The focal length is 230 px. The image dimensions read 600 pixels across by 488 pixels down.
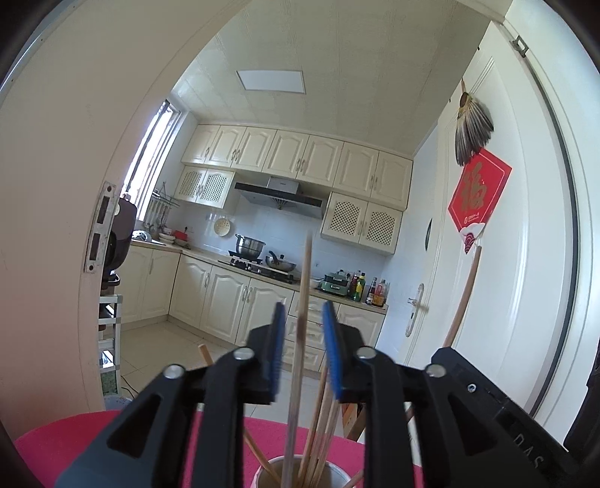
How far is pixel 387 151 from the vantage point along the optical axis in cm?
214.3

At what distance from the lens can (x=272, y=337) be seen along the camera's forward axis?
94mm

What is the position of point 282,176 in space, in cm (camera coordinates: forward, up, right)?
(225.8, 76.2, -20.2)

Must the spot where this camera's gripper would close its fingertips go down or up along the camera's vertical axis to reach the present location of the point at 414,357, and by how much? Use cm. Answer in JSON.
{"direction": "down", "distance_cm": 40.3}

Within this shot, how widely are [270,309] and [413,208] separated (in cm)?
156.9

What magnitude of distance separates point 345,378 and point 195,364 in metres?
1.87

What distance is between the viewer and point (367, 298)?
2.01 meters

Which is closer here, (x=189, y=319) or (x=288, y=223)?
(x=189, y=319)

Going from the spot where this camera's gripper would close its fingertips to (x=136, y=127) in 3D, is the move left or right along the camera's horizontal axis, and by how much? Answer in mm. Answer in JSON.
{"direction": "left", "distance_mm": 268}

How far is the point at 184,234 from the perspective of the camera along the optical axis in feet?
8.63

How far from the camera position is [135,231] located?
5.835ft

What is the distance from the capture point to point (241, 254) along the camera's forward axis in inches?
90.25

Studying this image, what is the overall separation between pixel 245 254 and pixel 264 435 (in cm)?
210.8

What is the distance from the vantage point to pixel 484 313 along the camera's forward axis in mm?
451

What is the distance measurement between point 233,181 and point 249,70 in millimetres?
1267

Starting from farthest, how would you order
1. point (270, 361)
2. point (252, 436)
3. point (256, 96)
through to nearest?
1. point (256, 96)
2. point (252, 436)
3. point (270, 361)

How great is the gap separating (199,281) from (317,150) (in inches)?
69.66

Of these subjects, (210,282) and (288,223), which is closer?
(210,282)

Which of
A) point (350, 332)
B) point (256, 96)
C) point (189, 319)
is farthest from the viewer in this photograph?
point (189, 319)

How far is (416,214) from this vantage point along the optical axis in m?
1.74

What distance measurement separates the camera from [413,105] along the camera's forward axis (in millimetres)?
1381

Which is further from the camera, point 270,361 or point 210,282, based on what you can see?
point 210,282

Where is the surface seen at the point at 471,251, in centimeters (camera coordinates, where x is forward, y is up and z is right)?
(59.2, 0.0, 54.0)

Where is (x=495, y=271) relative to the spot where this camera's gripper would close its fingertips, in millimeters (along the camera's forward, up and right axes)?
(319, -19, 508)

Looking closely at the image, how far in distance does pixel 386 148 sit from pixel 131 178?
273.0 centimetres

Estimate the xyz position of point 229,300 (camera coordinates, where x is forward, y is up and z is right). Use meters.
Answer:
(2.044, -0.452, -0.679)

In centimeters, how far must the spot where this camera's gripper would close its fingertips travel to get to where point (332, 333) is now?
3.8
